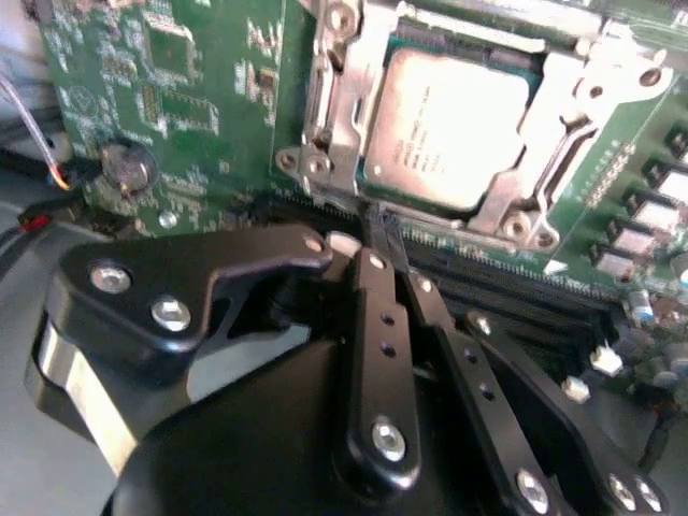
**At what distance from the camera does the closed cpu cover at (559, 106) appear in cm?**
11.4

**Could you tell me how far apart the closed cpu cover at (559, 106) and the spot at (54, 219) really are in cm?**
20.3

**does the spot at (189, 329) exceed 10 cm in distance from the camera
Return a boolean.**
false

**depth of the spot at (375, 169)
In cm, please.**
13.8

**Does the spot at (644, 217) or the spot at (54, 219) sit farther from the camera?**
spot at (54, 219)

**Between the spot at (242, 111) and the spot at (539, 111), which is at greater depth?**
spot at (242, 111)

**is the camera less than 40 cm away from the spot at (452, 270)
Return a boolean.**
true

